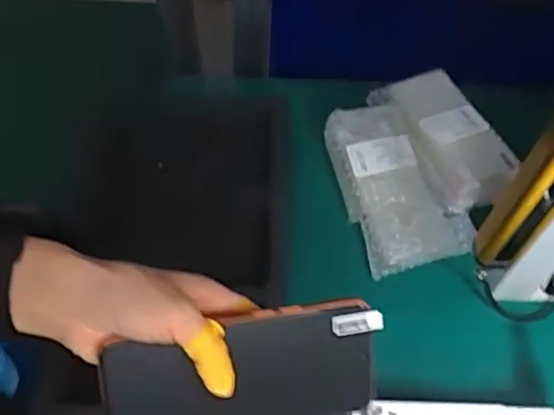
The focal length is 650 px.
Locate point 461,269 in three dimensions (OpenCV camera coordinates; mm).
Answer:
(184, 62, 640)

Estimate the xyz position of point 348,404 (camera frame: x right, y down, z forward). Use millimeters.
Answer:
(45, 126, 412)

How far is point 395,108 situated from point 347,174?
0.099m

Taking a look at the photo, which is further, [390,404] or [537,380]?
[537,380]

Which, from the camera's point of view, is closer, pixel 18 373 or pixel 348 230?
pixel 18 373

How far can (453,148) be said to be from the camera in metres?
0.673

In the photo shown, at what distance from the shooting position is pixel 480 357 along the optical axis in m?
0.626

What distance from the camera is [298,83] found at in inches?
29.52

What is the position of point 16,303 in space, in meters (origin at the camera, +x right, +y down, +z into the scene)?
(-0.142, 0.053, 0.356)

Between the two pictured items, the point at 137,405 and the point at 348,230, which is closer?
the point at 137,405

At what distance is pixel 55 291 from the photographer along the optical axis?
0.357 metres

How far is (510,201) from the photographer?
1.491 ft

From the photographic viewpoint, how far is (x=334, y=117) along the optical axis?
0.691 metres

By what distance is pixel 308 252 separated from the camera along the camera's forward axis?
0.694 meters

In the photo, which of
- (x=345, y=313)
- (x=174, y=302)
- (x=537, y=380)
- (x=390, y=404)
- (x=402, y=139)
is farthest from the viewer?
(x=402, y=139)

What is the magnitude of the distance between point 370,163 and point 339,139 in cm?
4.7

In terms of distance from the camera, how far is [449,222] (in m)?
0.639

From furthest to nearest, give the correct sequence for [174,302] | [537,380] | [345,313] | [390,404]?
[537,380]
[390,404]
[345,313]
[174,302]

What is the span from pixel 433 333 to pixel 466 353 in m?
0.036

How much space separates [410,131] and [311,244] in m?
0.160

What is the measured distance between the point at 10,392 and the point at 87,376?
0.060 metres

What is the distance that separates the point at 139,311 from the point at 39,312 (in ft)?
0.183

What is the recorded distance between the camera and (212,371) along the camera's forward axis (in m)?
0.367
